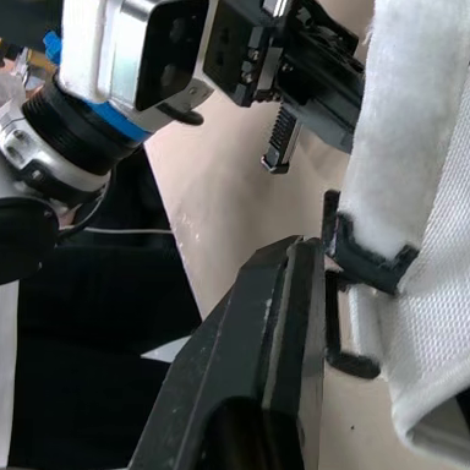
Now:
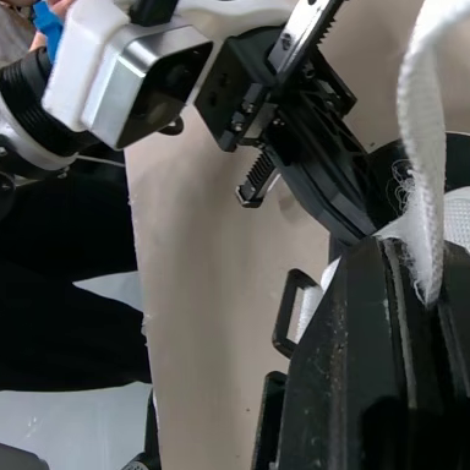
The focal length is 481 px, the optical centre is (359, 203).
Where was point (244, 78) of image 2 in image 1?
[243, 27]
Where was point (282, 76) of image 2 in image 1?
[280, 18]
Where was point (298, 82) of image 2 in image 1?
[297, 25]
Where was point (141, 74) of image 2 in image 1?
[143, 22]
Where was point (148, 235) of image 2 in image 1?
[192, 256]
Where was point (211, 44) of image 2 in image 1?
out of view
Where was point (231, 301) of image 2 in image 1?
hidden
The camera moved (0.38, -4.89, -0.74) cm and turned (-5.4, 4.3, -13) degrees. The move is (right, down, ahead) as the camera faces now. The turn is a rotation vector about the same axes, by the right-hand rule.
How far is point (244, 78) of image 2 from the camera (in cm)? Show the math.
Match in image 1: (243, 27)
Lens distortion: small
Corrected for the turn = (243, 27) rotated by (5.4, -4.3, 13) degrees = (249, -58)
Disparity in y = -58 − 78 = -136 px
Pixels from centre = -58 − 203 = -261 px
Depth = (focal length × move down − pixels from centre × move ahead) / disparity = (481 × (-4.89) − (-261) × (-0.74)) / (-136) = (-2352.09 − 193.14) / (-136) = -2545.23 / (-136) = 18.7 cm
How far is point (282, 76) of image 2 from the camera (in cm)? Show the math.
Match in image 1: (280, 18)
Lens distortion: small
Corrected for the turn = (280, 18) rotated by (5.4, -4.3, 13) degrees = (290, -57)
Disparity in y = -57 − 76 = -133 px
Pixels from centre = -57 − 203 = -260 px
Depth = (focal length × move down − pixels from centre × move ahead) / disparity = (481 × (-4.89) − (-260) × (-0.74)) / (-133) = (-2352.09 − 192.4) / (-133) = -2544.49 / (-133) = 19.1 cm
